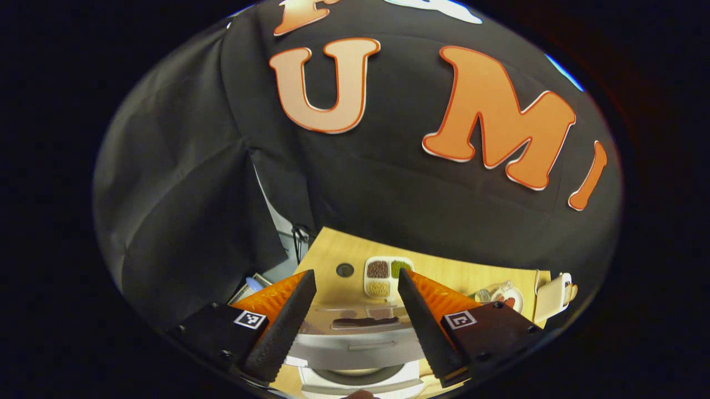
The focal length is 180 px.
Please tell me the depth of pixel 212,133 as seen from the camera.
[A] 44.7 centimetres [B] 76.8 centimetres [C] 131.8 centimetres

A

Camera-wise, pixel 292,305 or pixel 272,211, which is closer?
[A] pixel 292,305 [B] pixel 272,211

A

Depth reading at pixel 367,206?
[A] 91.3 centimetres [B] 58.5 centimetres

B

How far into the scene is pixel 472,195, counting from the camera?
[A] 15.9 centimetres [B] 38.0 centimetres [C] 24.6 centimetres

B

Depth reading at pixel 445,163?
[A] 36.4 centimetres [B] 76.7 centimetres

A

